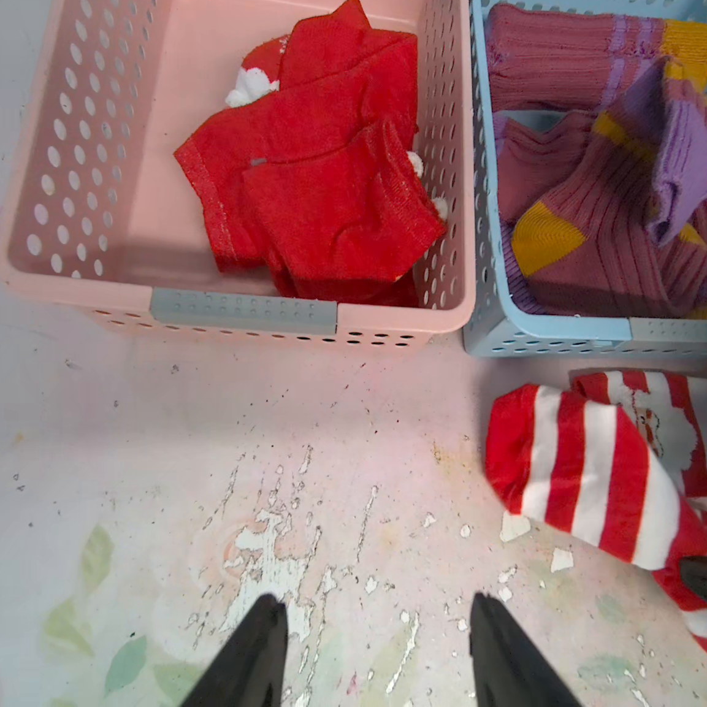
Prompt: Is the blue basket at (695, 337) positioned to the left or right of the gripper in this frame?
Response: right

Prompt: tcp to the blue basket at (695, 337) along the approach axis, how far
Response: around 12.6cm

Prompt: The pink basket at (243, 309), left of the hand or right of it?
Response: left

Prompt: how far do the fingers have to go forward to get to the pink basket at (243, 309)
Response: around 10.9cm

